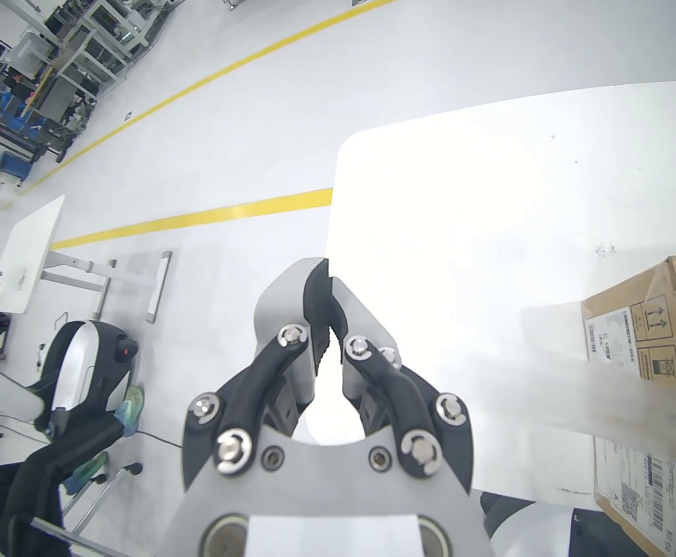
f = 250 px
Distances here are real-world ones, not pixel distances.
As the crow flies, pixel <298, 344> to pixel <122, 64> is 5.24 meters.
Pixel <252, 271> is at a depth of 1.32 meters.
Measured in 3D, the distance from pixel <252, 271> to pixel <151, 238> is 1.03 meters.
Pixel <122, 64> is at a depth of 3.20 meters.
By my estimate, pixel <465, 374> is 0.34 meters from the camera.
Relative to the camera, pixel <151, 238> is deeper than pixel <298, 344> by 1.70 meters.
The picture puts pixel <373, 406> at a depth of 0.08 meters.
Measured in 3D, the distance from pixel <465, 374> to pixel <373, 406> is 0.32 meters.
